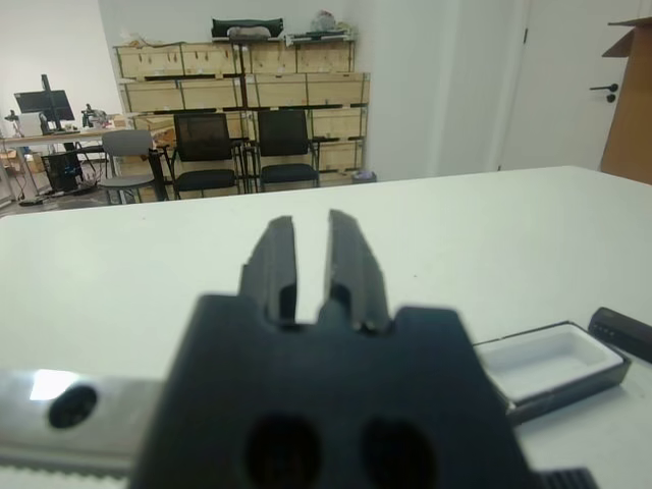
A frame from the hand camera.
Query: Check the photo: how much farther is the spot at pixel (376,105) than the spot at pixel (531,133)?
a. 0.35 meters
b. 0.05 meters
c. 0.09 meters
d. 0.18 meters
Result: a
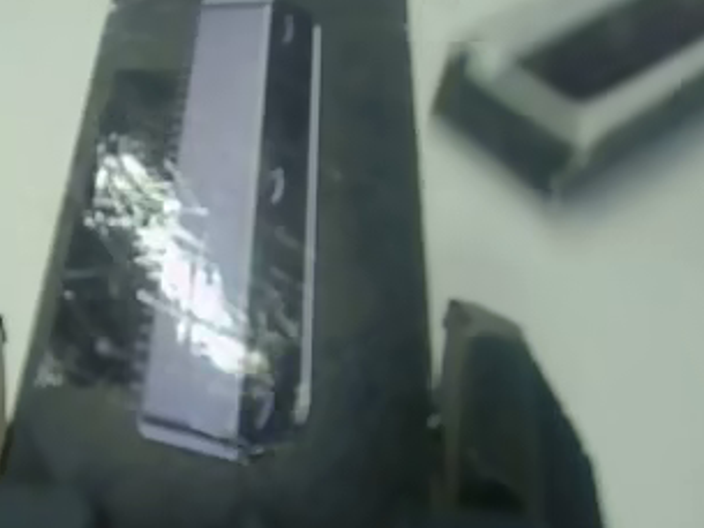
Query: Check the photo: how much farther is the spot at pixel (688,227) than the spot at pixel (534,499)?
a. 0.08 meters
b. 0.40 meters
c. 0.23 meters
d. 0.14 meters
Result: d
